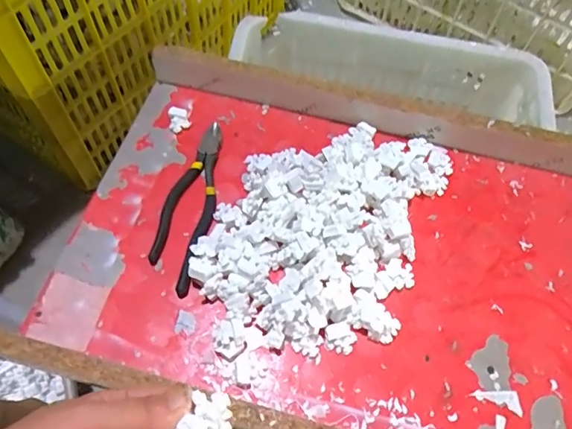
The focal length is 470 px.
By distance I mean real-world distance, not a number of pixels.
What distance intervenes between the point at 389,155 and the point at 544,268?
0.198 meters

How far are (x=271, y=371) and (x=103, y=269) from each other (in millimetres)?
192

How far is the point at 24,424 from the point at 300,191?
13.21 inches

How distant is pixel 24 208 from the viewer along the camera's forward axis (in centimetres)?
89.8

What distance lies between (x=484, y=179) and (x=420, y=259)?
13.6 cm

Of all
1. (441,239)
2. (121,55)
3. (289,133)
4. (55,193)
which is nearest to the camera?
(441,239)

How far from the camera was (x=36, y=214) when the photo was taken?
0.885m

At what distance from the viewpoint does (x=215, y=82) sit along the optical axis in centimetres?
56.4

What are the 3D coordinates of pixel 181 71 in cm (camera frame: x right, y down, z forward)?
(-12.5, -17.2, 55.8)

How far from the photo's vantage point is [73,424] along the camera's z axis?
219 mm

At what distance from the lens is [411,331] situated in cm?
44.7

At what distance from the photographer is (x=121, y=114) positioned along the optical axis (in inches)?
31.60

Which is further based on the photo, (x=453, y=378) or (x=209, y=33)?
(x=209, y=33)

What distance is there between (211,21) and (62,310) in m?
0.631

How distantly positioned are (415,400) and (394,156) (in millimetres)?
248

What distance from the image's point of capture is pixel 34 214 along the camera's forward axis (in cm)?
88.6

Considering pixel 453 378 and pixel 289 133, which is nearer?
pixel 453 378

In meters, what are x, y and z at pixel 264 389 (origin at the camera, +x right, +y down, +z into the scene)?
(-0.019, 0.157, 0.419)

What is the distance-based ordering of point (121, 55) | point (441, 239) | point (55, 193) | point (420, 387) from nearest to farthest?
point (420, 387) → point (441, 239) → point (121, 55) → point (55, 193)

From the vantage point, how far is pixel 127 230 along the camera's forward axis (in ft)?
1.593

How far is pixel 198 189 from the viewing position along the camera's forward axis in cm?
50.5

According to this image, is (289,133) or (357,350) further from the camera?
(289,133)

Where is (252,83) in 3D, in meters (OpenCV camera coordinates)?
(-0.041, -0.158, 0.560)
